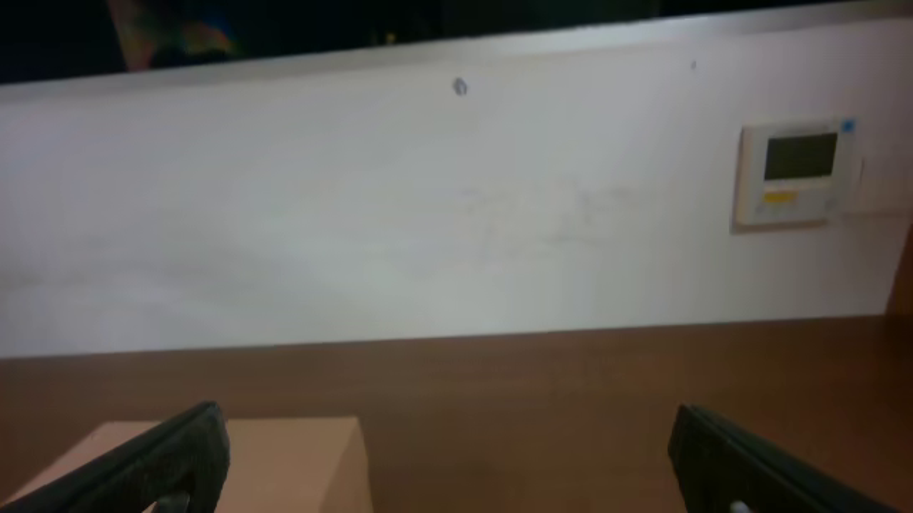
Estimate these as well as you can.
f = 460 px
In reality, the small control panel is 5.2 in wide.
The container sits 11.4 in from the camera.
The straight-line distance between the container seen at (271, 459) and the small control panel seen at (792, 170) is 25.0 in.
